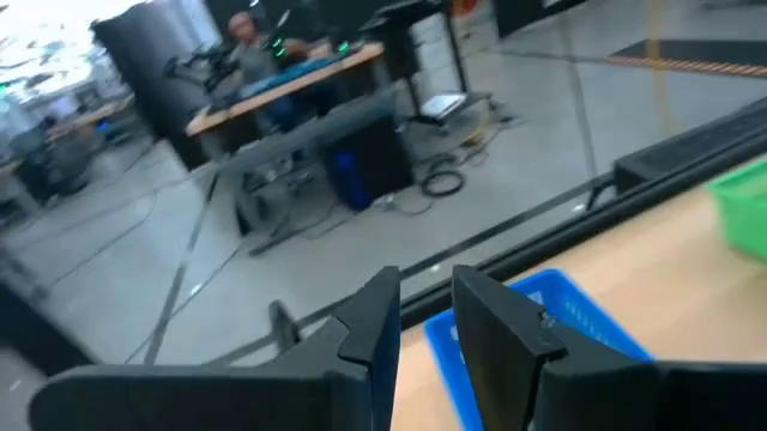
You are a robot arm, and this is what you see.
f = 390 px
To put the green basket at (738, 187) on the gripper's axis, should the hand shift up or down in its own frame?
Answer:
Down.
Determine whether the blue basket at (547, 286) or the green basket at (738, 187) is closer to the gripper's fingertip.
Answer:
The blue basket.
